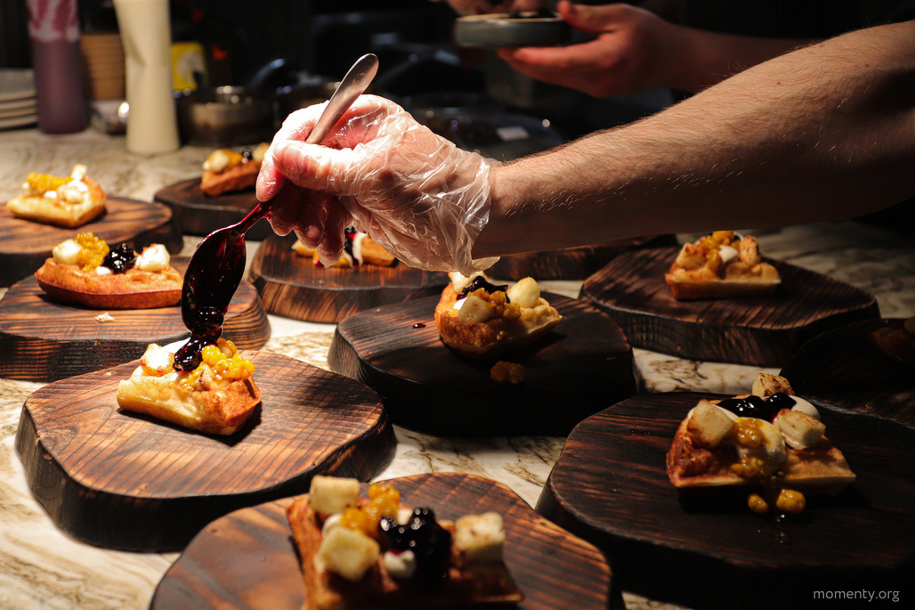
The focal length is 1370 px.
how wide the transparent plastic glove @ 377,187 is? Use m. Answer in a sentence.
The breadth of the transparent plastic glove @ 377,187 is about 0.134 m.
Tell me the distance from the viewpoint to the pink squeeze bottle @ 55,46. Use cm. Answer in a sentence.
The distance from the camera to the pink squeeze bottle @ 55,46 is 137.7 cm.
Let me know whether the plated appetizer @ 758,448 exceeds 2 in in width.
Yes
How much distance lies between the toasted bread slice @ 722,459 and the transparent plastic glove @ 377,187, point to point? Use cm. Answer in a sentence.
The segment joining the toasted bread slice @ 722,459 and the transparent plastic glove @ 377,187 has a length of 24.4 cm.
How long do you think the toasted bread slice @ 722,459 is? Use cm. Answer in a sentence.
The physical length of the toasted bread slice @ 722,459 comes to roughly 9.7 cm.
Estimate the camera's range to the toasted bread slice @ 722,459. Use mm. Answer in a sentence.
The camera sees the toasted bread slice @ 722,459 at a depth of 707 mm.
